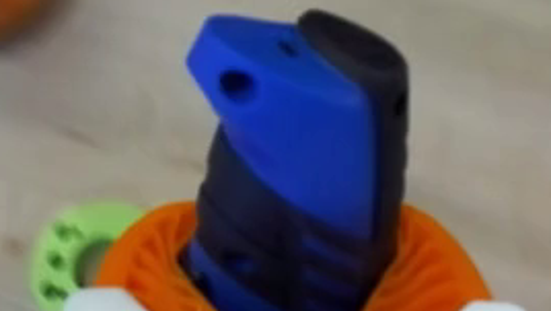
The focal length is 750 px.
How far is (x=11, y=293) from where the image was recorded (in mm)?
491

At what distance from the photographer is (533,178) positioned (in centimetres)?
52.5

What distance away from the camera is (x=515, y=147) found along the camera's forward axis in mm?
536

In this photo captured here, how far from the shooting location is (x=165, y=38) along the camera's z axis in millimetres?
578

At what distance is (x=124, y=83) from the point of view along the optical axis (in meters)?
0.560

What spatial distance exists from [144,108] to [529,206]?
0.922 ft

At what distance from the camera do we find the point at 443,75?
22.14 inches

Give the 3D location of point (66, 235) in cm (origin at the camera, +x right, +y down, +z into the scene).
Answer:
(-13.8, 5.3, 49.7)

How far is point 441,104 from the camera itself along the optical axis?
552 mm

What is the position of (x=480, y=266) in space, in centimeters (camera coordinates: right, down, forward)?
(13.6, 7.4, 49.7)

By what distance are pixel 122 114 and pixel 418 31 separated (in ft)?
0.759

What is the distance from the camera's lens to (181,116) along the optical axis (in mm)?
549

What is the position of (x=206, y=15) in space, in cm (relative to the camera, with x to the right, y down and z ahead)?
(-5.3, -10.7, 58.6)

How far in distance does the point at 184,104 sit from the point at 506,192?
23.8 cm

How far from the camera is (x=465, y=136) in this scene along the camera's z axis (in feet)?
1.770

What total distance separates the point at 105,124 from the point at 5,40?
0.104 m
